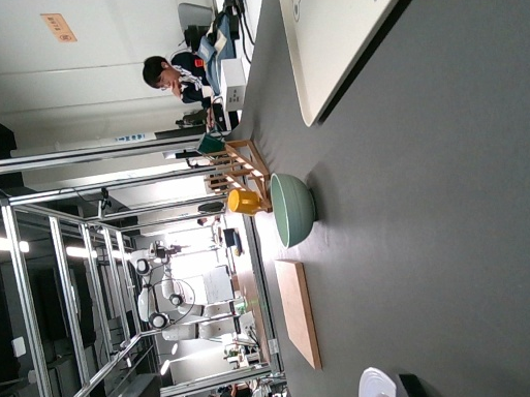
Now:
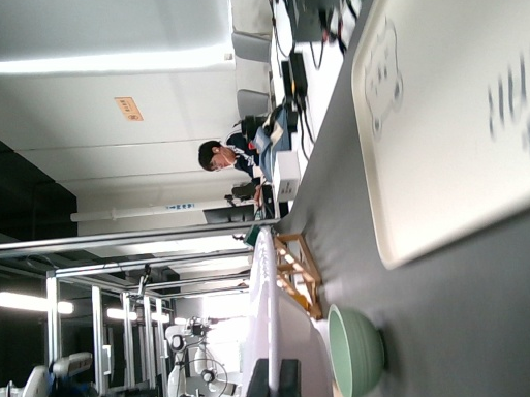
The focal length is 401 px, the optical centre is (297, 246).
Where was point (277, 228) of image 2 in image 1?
[229, 138]
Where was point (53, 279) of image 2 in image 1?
[7, 208]
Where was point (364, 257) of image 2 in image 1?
[296, 133]
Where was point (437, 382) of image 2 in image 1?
[344, 204]
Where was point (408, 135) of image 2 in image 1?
[315, 11]
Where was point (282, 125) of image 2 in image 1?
[225, 33]
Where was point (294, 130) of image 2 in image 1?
[237, 37]
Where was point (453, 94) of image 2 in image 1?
out of view
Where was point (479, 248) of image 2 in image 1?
[358, 85]
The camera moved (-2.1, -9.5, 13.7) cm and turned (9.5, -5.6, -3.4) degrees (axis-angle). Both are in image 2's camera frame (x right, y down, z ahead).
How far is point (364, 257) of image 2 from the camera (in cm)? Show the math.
In image 1: (296, 133)
Lens distortion: small
Without the rotation = (296, 133) rotated by (-9.5, 5.6, 3.4) degrees = (339, 203)
Parallax in y = 203 - 257 = -54 px
Pixels from centre = 203 - 246 = -43 px
Depth = (focal length × move down - pixels from centre × move ahead) / parallax = (401 × (-9.5) - (-43) × 13.7) / (-54) = (-3809.5 - (-589.1)) / (-54) = -3220.4 / (-54) = 59.6 cm
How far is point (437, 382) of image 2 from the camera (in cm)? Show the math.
In image 1: (344, 204)
Lens distortion: small
Without the rotation = (344, 204) rotated by (-9.5, 5.6, 3.4) degrees = (385, 275)
Parallax in y = 275 - 382 = -107 px
Pixels from centre = 275 - 246 = 29 px
Depth = (focal length × move down - pixels from centre × move ahead) / parallax = (401 × (-9.5) - 29 × 13.7) / (-107) = (-3809.5 - 397.3) / (-107) = -4206.8 / (-107) = 39.3 cm
